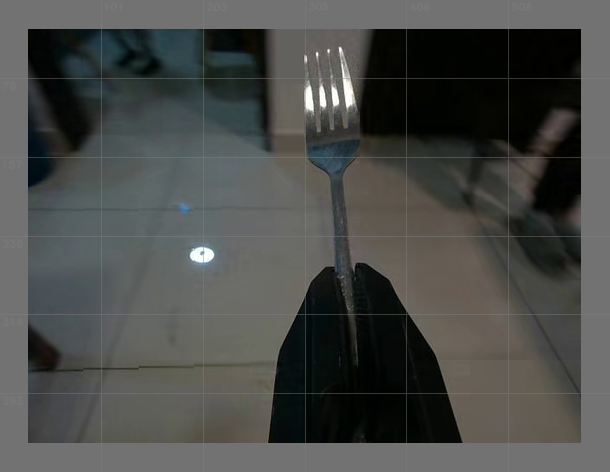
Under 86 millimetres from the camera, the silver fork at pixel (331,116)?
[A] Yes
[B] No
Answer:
B
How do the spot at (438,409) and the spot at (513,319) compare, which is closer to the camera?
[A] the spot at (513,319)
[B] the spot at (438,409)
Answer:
B
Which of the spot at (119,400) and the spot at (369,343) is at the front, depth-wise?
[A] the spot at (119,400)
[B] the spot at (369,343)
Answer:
B
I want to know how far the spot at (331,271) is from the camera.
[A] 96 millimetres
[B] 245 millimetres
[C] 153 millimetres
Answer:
A
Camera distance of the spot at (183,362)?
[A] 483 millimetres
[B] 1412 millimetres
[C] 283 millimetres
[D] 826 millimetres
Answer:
D
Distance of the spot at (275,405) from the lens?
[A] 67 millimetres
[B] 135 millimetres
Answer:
A
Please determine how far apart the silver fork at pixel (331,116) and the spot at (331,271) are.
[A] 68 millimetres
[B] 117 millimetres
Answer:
A
